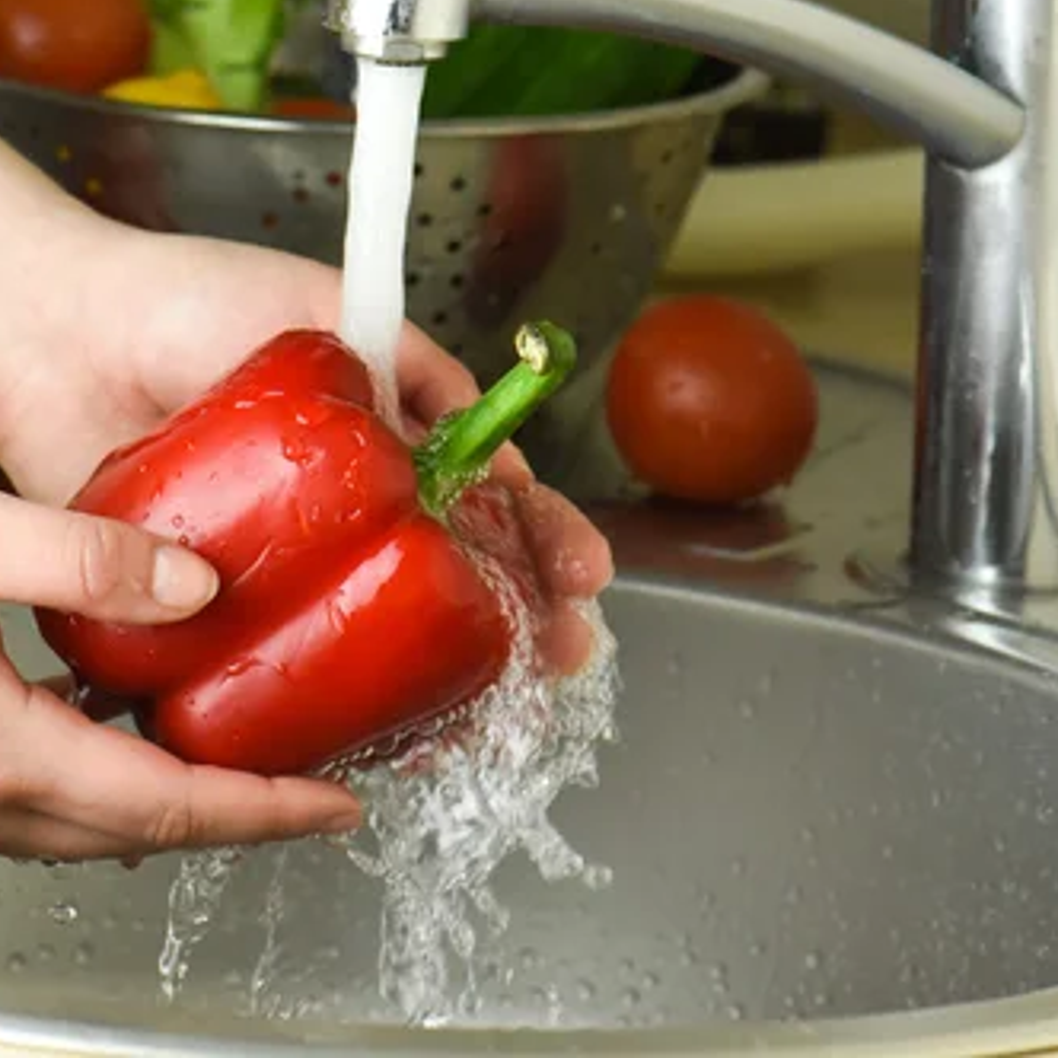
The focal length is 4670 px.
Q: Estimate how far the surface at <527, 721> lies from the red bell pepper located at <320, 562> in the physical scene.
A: 0.070 meters.
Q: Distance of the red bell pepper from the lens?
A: 1.073 meters.
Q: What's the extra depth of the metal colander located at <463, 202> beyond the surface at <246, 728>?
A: 0.230 meters.
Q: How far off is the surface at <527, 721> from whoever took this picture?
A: 1.104 meters.
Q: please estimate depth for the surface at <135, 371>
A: 1.193 meters.
